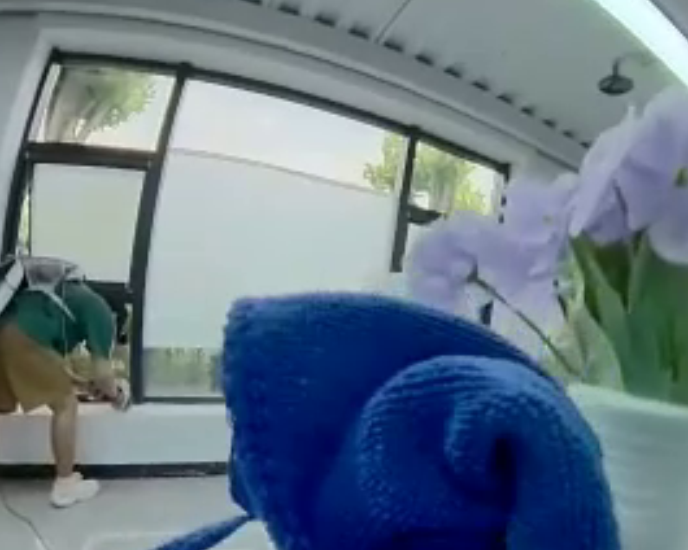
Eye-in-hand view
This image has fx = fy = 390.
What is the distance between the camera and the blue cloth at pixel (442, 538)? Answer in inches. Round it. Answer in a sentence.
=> The camera sees the blue cloth at pixel (442, 538) at a depth of 2 inches.
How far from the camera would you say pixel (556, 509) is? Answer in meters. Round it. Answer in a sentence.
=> The distance from the camera to pixel (556, 509) is 0.04 meters.
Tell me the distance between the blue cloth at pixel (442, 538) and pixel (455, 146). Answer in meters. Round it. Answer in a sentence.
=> As the crow flies, the blue cloth at pixel (442, 538) to pixel (455, 146) is 3.56 meters.
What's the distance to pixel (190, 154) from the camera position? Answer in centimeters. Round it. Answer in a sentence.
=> The estimated depth of pixel (190, 154) from the camera is 280 centimeters.
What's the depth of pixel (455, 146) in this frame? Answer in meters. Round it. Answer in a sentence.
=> In this image, the depth of pixel (455, 146) is roughly 3.31 meters.
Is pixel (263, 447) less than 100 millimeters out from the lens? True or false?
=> True
